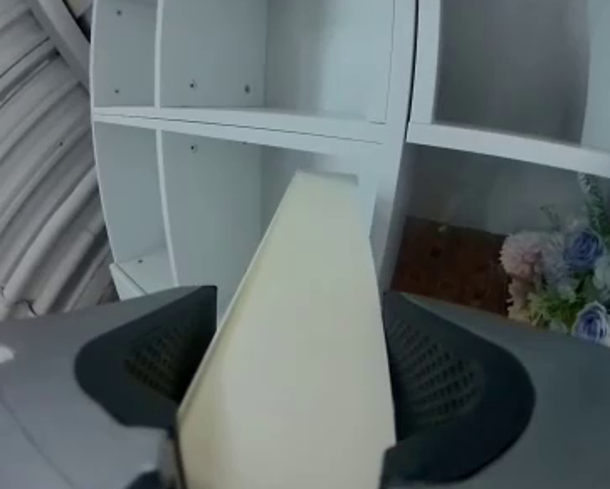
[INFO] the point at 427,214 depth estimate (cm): 90.0
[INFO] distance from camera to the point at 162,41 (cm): 22.9
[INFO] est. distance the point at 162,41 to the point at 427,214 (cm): 94.6
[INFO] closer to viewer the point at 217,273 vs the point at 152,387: point at 152,387
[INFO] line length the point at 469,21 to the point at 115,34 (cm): 73.4
